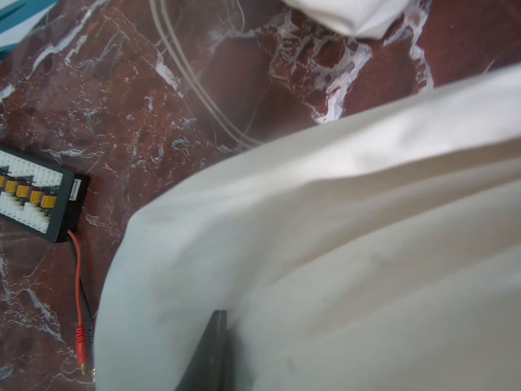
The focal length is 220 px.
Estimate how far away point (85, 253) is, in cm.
22.7
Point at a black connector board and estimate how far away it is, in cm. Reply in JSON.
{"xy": [24, 189], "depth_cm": 22.3}
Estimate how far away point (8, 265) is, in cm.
24.6
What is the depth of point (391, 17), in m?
0.119
